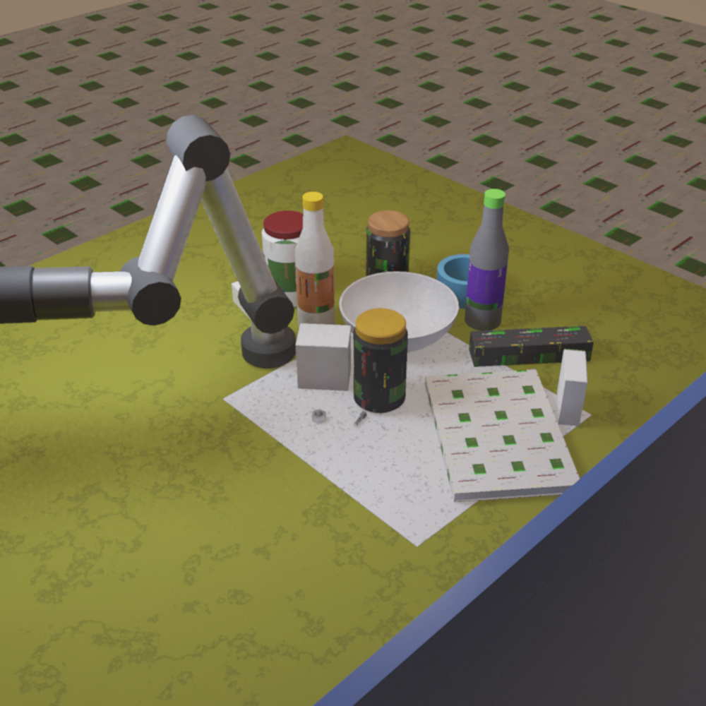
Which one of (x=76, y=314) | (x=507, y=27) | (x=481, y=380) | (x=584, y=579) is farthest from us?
(x=507, y=27)

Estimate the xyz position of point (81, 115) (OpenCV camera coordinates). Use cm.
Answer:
(-128.9, -112.8, 460.8)

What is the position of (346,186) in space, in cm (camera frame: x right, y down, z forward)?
(-1.2, -34.0, 197.7)

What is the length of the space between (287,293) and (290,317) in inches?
5.95

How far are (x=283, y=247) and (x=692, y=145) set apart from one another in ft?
10.89

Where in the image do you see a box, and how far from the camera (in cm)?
[323, 356], 141.0 cm

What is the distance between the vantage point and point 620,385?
1457mm

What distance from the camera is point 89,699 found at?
3.381ft

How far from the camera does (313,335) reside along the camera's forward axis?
141.9 cm

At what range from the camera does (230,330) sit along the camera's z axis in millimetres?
1573

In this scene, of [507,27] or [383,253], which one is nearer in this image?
[383,253]

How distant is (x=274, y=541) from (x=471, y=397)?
37.7cm

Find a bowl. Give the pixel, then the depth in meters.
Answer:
[407, 298], 1.602 meters

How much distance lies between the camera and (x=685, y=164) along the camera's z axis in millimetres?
4178

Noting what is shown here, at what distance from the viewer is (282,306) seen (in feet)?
4.71

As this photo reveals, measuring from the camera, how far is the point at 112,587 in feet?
3.78

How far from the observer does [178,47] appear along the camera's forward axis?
5349 millimetres

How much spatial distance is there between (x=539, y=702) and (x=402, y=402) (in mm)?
503

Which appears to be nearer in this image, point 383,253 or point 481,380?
point 481,380
